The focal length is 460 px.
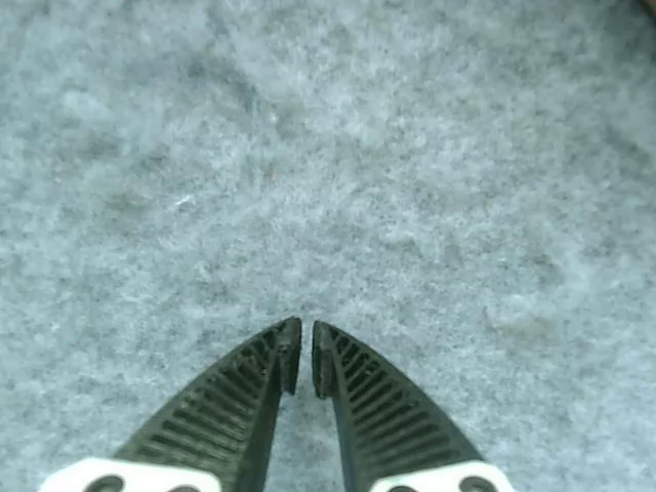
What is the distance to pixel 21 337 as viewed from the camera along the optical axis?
0.138 metres

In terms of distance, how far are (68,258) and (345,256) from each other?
0.084m

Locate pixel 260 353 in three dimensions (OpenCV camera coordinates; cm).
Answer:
(-1.9, 2.5, 10.9)

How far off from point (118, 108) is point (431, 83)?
94mm

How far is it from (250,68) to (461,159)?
0.223ft

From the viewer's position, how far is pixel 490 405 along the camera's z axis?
0.126 meters

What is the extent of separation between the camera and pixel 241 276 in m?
0.134

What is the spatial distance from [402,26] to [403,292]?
0.254ft

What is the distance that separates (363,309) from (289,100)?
0.065 m

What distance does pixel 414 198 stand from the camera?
0.132 m

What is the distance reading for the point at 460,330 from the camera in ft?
0.420

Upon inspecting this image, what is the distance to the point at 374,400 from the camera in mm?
96

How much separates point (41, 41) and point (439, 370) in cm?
15.8

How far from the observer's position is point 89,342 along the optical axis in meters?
0.136

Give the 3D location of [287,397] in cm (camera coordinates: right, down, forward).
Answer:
(-1.5, 4.2, 13.0)

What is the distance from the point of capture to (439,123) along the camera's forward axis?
13.3 centimetres

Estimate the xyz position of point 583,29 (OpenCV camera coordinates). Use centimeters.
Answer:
(6.9, -6.1, 13.0)

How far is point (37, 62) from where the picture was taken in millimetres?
146
